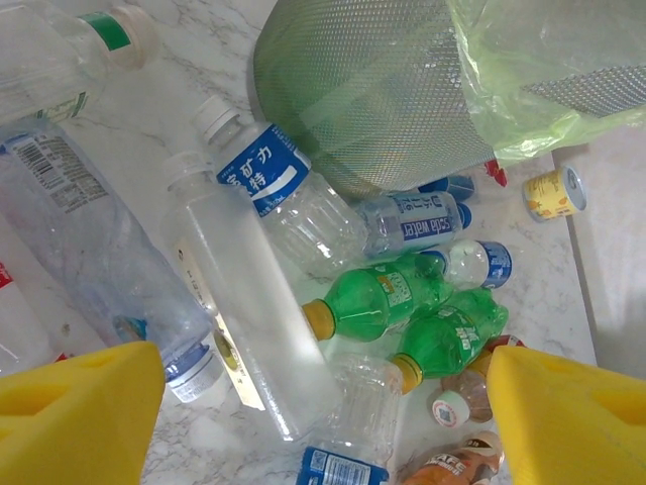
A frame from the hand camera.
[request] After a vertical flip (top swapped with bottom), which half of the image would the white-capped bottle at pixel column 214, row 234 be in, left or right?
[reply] left
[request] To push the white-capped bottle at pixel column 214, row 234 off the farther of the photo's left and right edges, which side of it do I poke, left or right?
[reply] left
